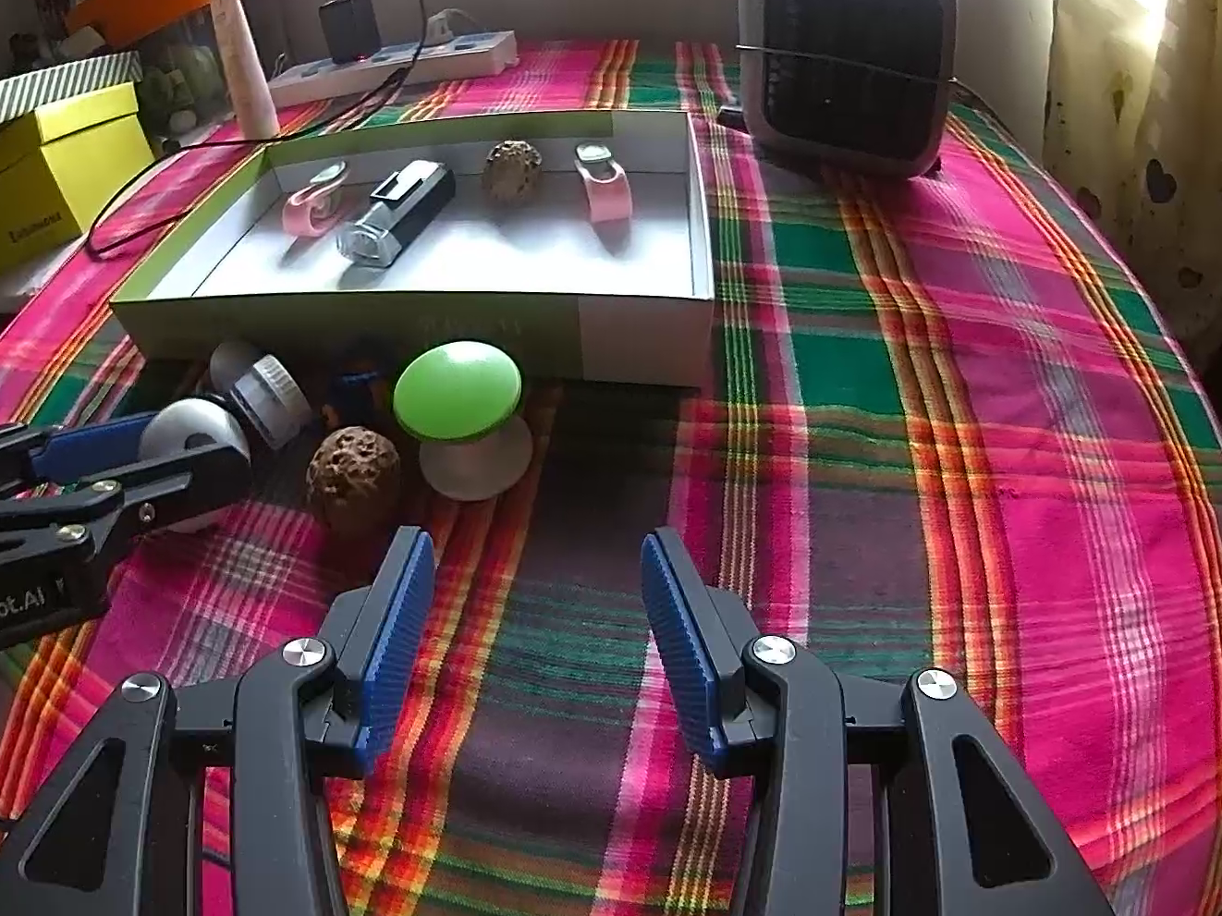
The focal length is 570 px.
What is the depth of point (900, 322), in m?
0.181
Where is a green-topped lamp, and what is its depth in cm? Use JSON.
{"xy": [456, 398], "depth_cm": 14.2}
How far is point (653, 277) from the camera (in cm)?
20.9
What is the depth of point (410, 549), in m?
0.107
